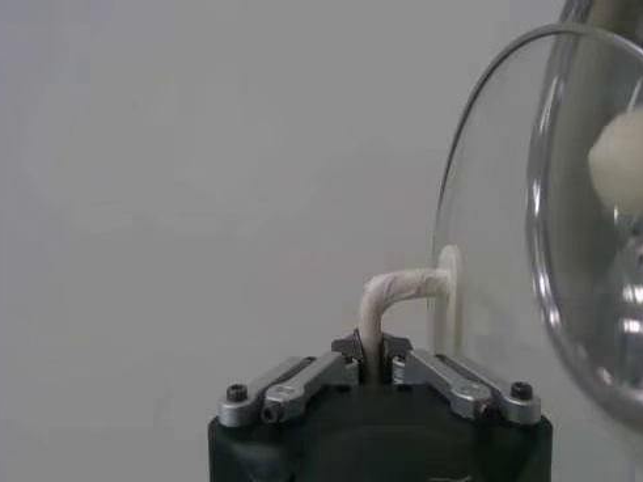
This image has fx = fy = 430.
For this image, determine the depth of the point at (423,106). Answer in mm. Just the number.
524
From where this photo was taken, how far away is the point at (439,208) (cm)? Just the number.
52.8
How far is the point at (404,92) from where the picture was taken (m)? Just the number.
0.525
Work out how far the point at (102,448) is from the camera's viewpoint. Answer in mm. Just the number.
560
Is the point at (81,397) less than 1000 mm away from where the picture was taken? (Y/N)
Y
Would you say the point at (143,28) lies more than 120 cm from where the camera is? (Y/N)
N
